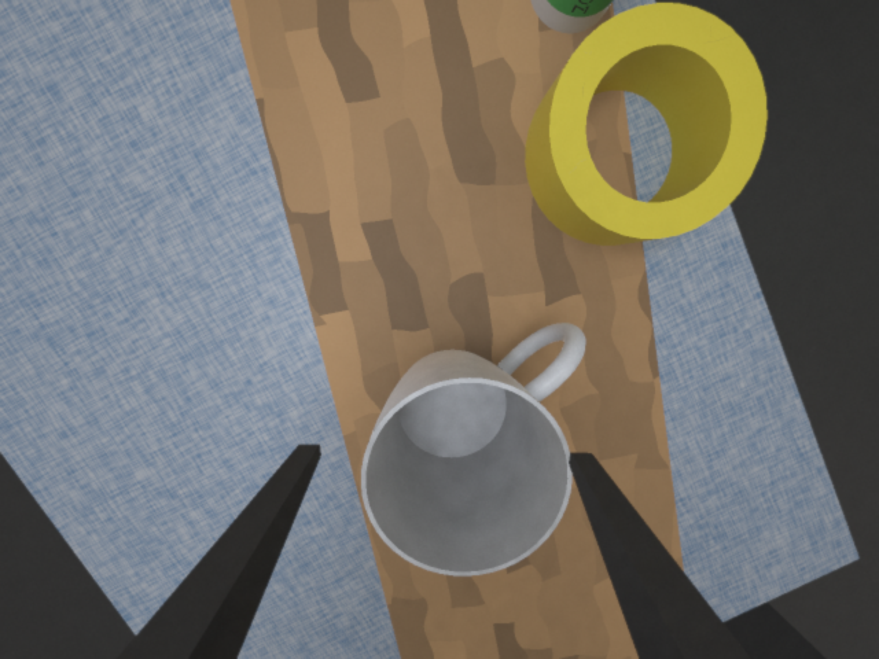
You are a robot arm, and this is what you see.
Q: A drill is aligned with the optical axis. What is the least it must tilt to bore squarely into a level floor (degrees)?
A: 8
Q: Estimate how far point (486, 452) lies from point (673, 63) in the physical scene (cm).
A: 24.9
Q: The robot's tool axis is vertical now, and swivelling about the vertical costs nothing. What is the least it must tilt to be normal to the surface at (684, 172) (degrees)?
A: 90
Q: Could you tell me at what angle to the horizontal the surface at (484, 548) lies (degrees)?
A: 89
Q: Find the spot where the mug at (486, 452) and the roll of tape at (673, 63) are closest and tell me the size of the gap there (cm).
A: 5.3
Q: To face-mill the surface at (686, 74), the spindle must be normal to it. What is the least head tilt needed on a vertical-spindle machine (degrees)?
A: 90
